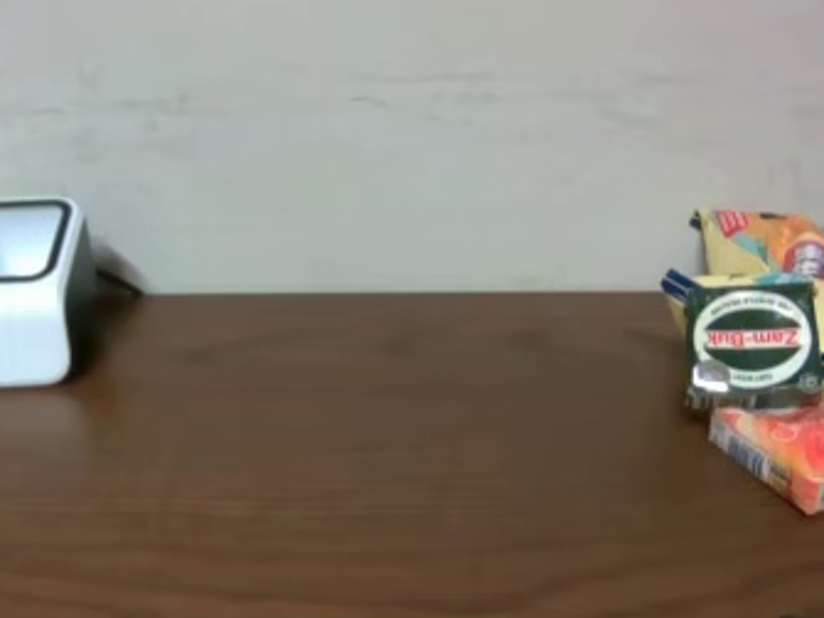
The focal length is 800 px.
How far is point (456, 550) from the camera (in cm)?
36.6
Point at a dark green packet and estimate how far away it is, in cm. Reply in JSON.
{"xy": [753, 353], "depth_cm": 41.3}
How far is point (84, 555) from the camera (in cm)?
37.0
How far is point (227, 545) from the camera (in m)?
0.37
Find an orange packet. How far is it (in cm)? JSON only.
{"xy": [808, 451], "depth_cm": 37.9}
